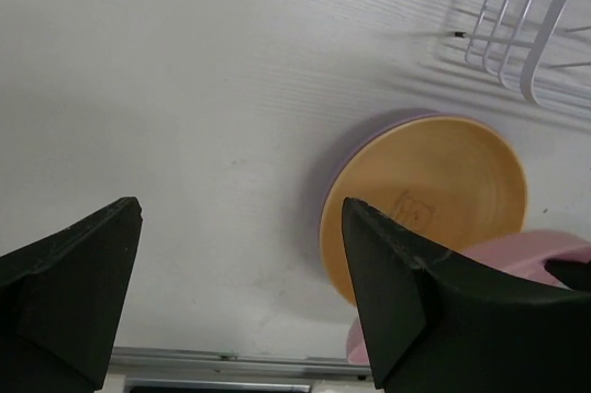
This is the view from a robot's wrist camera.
Tell me how much farther the gripper must advance to line up with the amber plate at (427, 203). Report lengths in cm. If it isn't there, say "absent".
In the gripper's forward direction, the gap from the tips to the amber plate at (427, 203) measures 14.0 centimetres.
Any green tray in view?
no
Where in the image do you see the lavender plate, and how far from the camera (in cm)? If it isn't there, say "absent".
(345, 166), 36.0 centimetres
